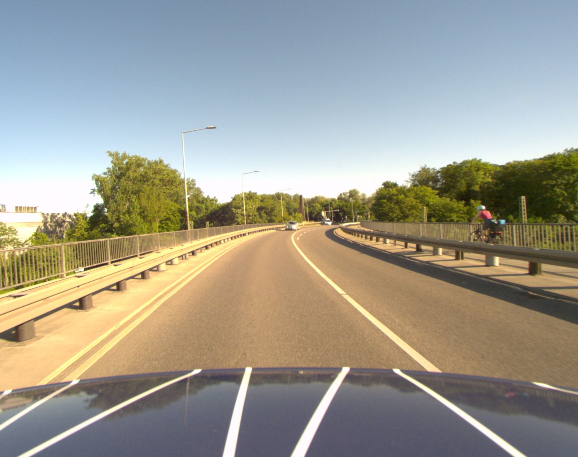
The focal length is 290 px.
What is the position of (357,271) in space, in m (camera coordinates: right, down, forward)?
(2.10, 1.37, 9.79)

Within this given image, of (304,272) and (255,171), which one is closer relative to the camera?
(304,272)

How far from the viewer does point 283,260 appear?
12.2m

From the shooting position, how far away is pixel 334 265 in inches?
432

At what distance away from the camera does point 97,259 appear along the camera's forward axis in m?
9.23

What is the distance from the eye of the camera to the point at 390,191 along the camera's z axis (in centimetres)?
8132

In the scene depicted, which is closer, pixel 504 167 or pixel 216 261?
pixel 216 261

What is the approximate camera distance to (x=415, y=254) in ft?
42.1

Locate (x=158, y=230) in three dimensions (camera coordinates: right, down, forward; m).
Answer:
(-31.45, 0.57, 64.72)

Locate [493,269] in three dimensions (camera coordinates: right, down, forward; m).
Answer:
(5.48, 1.11, 8.86)

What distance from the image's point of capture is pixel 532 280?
759 centimetres

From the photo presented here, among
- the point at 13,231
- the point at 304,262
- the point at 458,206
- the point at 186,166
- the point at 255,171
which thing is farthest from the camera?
the point at 458,206

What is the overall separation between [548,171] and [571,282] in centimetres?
8588

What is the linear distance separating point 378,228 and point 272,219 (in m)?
39.0

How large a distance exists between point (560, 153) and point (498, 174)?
40.8ft

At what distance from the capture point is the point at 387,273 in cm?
929

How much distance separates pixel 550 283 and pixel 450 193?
286ft

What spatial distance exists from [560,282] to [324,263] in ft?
20.3

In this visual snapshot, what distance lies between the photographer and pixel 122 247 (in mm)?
11029

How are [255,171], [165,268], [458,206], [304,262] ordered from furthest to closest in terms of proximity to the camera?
[458,206], [255,171], [304,262], [165,268]

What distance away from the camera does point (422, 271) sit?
977 cm

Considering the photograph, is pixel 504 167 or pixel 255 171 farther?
pixel 504 167

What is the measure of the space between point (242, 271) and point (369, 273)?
4.03 meters
